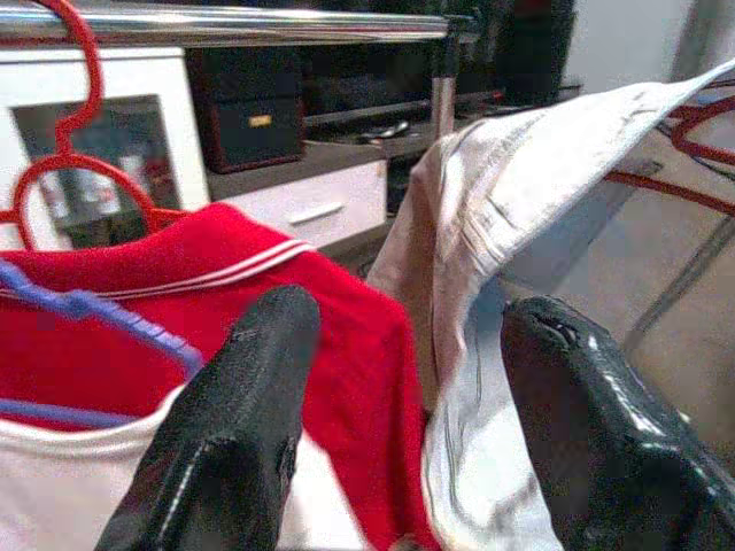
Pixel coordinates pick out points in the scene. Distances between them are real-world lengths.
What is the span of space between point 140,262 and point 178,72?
0.795m

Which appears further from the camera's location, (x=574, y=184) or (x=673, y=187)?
(x=673, y=187)

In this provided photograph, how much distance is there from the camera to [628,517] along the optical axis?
0.207ft

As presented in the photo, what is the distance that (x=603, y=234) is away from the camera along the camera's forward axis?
31.5cm

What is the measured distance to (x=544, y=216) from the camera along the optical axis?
204mm

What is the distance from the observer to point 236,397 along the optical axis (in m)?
0.065

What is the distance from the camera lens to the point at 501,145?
0.841 feet

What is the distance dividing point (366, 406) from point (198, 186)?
31.99 inches

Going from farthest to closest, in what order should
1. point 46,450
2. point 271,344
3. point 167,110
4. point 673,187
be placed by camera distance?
point 167,110 > point 673,187 > point 46,450 > point 271,344

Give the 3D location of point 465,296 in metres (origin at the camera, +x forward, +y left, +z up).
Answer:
(0.226, -0.045, -0.008)

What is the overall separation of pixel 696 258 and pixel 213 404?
0.346 meters

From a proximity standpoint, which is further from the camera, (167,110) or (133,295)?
(167,110)

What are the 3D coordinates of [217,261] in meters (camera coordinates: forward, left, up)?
(0.222, 0.075, 0.010)

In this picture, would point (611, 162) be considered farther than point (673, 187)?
No

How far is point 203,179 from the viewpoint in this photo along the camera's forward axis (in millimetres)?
940

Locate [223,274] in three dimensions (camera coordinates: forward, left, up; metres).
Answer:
(0.223, 0.073, 0.003)

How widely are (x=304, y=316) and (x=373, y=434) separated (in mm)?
190

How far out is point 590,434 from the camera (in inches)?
2.57

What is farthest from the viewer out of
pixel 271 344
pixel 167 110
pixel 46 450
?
pixel 167 110

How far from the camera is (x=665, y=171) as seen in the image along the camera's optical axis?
28.4 centimetres

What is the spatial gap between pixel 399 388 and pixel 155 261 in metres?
0.142

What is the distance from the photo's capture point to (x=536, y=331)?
8.4cm

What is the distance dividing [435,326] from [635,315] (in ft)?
0.574
